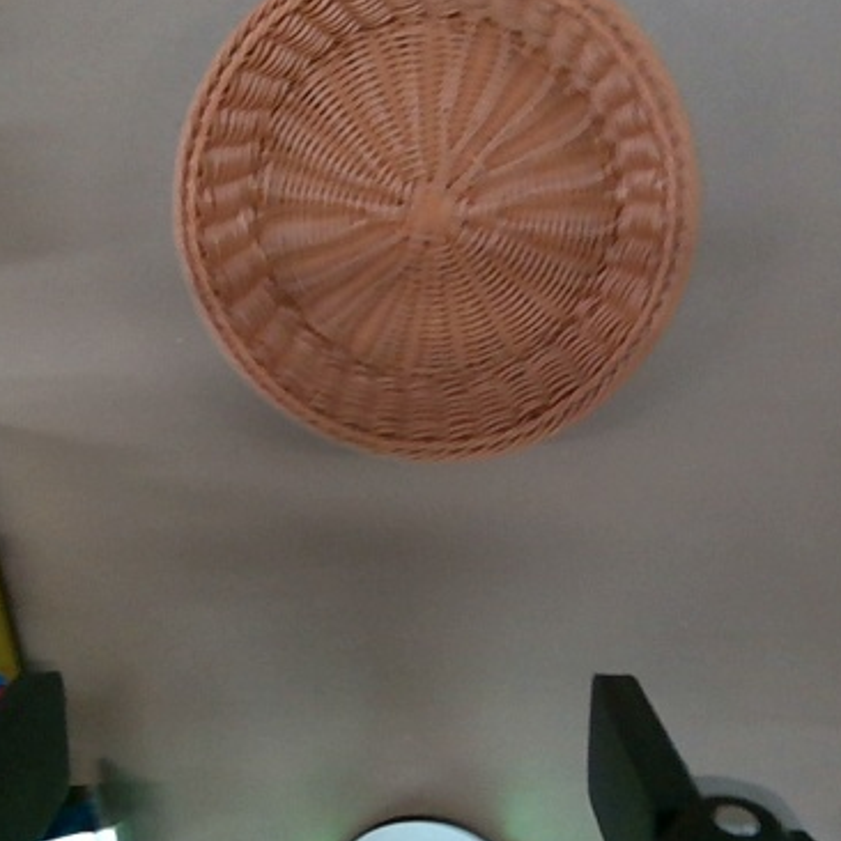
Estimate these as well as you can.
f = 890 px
fingertips to the basket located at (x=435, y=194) ... 0.419 metres
